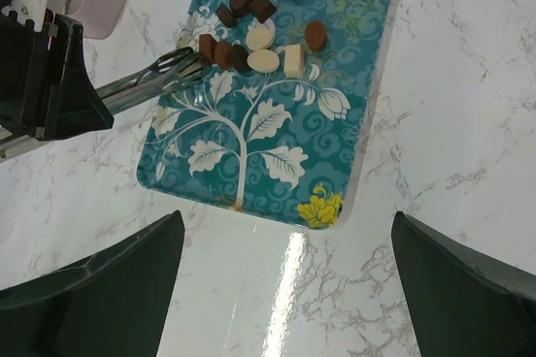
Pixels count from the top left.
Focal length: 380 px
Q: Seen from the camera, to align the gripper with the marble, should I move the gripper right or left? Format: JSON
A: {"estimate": "right"}
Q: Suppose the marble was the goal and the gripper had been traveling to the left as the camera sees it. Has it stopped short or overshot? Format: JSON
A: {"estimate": "overshot"}
